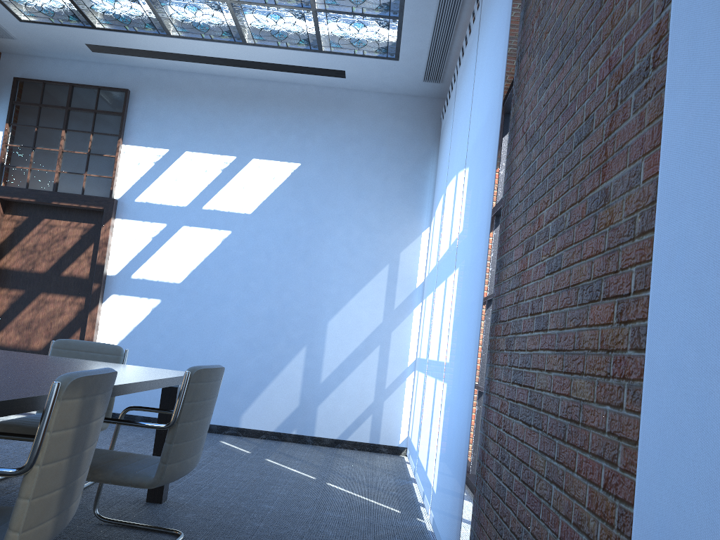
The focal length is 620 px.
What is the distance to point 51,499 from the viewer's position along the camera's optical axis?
188 centimetres

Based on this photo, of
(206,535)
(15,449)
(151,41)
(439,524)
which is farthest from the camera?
(151,41)

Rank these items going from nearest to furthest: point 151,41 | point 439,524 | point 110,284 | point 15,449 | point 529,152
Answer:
point 529,152
point 439,524
point 15,449
point 151,41
point 110,284

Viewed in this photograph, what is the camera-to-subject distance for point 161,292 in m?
6.92

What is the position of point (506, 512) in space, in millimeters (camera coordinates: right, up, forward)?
(560, -833, 2379)

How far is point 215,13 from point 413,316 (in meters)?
3.60

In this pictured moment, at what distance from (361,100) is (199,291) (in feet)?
9.26

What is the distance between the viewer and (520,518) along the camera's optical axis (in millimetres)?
2174

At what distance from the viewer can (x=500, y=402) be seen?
8.84 feet

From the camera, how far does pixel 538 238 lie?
7.74 feet

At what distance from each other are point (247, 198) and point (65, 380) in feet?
17.6

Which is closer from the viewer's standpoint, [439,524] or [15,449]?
[439,524]

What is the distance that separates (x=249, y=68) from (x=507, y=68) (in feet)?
9.69

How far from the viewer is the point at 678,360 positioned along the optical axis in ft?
3.39

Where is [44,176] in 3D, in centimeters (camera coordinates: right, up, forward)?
(-355, 134, 701)

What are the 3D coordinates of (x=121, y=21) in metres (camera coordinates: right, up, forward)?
(-2.34, 2.69, 6.14)

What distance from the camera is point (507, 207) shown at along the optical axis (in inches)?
120

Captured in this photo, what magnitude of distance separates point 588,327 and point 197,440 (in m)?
2.11

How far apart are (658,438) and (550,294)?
1083 millimetres

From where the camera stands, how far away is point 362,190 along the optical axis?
22.9 feet

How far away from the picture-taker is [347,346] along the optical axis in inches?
269

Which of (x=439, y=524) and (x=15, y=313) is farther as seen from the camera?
(x=15, y=313)

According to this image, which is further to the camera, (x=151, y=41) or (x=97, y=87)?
(x=97, y=87)
